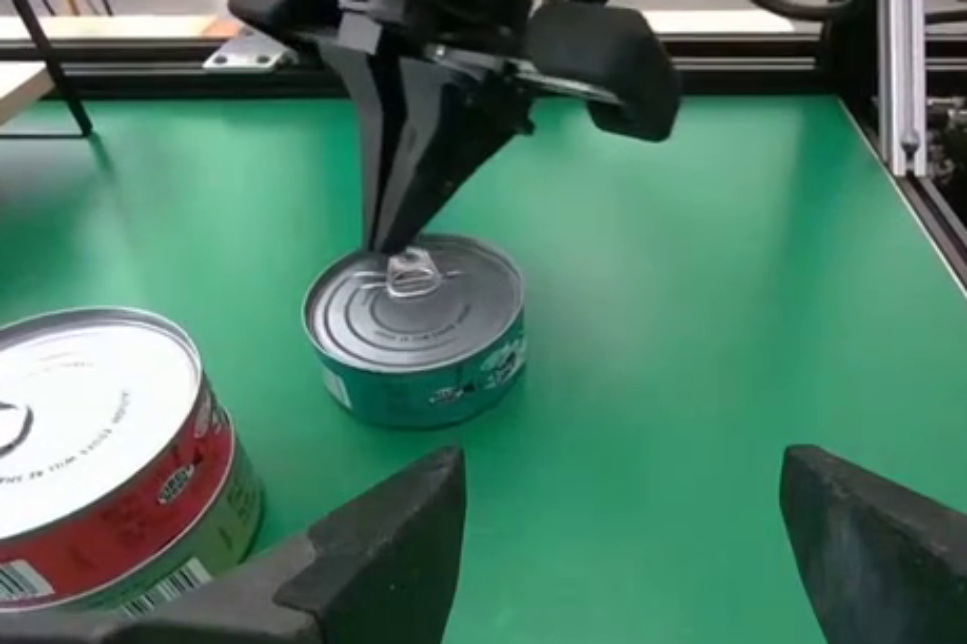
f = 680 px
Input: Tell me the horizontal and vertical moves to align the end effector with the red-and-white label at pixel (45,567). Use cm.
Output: left by 13.7 cm, down by 5.0 cm
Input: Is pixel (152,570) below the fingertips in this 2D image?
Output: yes
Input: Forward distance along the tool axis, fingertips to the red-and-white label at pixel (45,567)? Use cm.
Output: roughly 4.0 cm
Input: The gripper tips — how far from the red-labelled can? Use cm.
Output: roughly 16.2 cm
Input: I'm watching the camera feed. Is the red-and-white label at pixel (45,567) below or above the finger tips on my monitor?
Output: below
